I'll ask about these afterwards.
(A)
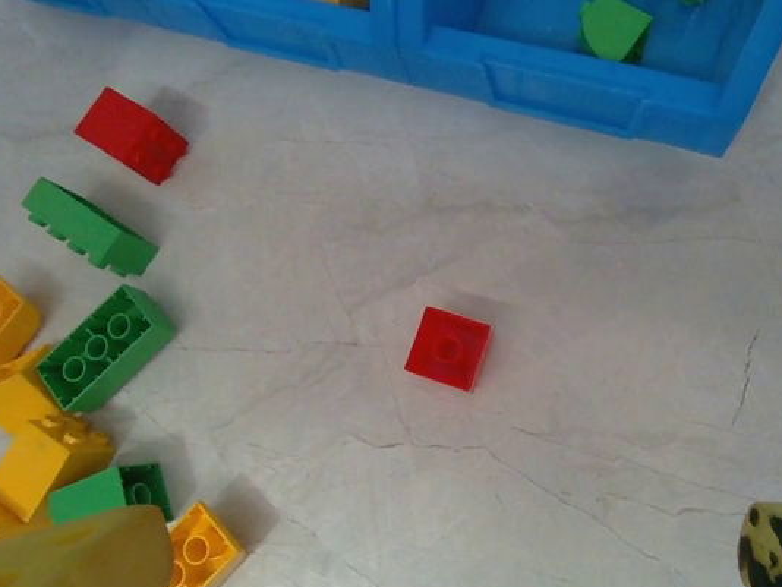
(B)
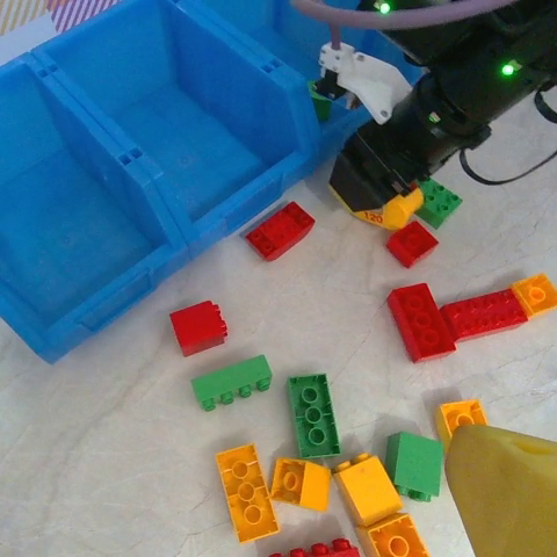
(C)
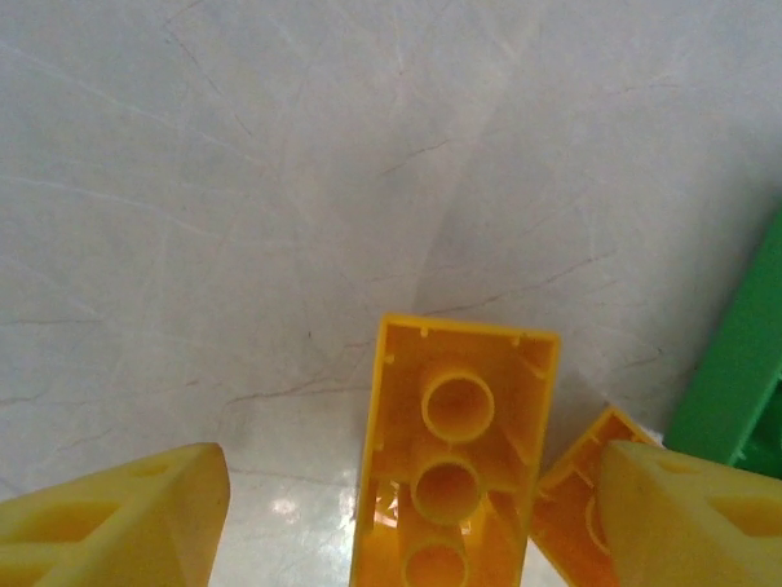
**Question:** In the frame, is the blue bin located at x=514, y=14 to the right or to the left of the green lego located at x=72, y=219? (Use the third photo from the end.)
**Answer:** right

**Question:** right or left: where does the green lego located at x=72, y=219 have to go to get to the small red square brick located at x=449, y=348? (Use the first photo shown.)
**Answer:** right

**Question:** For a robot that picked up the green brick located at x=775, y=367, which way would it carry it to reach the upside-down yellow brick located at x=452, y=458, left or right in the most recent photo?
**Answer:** left

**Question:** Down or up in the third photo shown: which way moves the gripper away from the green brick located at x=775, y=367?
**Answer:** down

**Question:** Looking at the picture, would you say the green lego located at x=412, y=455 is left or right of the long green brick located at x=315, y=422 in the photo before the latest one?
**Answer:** right

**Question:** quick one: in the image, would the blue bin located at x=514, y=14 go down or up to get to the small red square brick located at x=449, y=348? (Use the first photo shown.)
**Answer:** down

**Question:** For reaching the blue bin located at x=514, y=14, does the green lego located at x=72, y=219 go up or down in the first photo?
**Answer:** up

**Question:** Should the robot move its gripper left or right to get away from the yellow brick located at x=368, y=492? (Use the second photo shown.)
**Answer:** left

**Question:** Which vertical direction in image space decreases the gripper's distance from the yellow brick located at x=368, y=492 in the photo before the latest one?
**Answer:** down

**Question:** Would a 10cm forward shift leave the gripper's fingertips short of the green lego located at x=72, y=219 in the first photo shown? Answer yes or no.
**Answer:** Yes.

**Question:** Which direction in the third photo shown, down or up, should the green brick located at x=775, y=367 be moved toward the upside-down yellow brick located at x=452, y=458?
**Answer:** down

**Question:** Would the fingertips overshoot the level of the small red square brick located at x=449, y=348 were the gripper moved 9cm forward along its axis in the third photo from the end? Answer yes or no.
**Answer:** No.

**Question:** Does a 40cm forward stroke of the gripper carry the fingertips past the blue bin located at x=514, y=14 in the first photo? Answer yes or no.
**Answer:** Yes.

